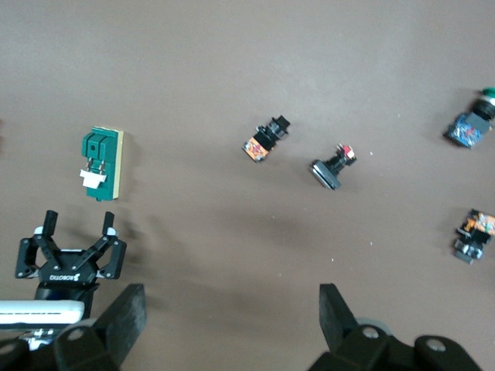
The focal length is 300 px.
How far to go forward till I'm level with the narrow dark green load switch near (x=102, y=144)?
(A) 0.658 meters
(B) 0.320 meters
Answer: (B)
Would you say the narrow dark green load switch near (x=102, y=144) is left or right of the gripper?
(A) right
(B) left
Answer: (B)
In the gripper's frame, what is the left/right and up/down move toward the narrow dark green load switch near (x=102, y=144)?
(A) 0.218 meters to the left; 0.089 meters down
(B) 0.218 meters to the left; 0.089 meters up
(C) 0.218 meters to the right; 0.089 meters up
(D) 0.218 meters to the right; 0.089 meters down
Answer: (B)
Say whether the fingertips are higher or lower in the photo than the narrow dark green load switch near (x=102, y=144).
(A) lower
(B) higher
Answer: (A)
